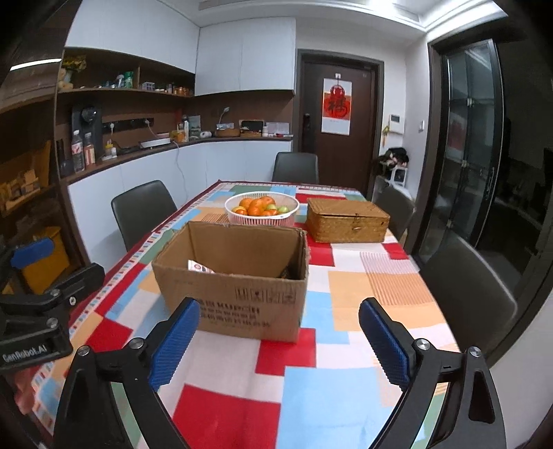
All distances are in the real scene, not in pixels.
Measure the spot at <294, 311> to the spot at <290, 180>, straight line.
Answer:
158 cm
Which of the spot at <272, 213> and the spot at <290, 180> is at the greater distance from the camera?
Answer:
the spot at <290, 180>
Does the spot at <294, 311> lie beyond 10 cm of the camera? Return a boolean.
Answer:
true
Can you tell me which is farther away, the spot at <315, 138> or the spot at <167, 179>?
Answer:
the spot at <315, 138>
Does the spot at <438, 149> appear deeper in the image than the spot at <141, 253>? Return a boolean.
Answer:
true
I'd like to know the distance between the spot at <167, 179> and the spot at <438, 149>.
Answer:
228 cm
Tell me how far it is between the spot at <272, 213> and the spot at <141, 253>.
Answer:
43 cm
